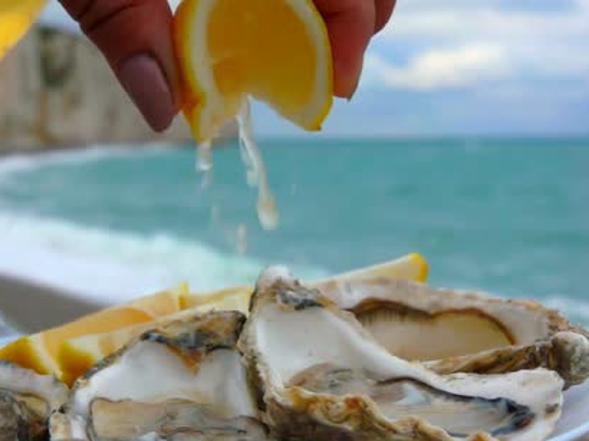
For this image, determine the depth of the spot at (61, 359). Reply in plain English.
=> The estimated depth of the spot at (61, 359) from the camera is 423 mm.
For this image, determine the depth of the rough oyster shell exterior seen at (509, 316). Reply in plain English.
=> The estimated depth of the rough oyster shell exterior seen at (509, 316) from the camera is 426 mm.
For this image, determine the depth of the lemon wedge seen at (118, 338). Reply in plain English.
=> The estimated depth of the lemon wedge seen at (118, 338) from the camera is 430 mm.
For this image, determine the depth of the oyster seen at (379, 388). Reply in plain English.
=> The estimated depth of the oyster seen at (379, 388) from the camera is 395 mm.
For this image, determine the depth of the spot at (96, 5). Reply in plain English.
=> The estimated depth of the spot at (96, 5) from the camera is 406 mm.
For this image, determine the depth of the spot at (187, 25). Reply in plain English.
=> The estimated depth of the spot at (187, 25) from the camera is 429 mm.
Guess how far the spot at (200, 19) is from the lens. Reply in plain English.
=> The depth of the spot at (200, 19) is 433 mm.
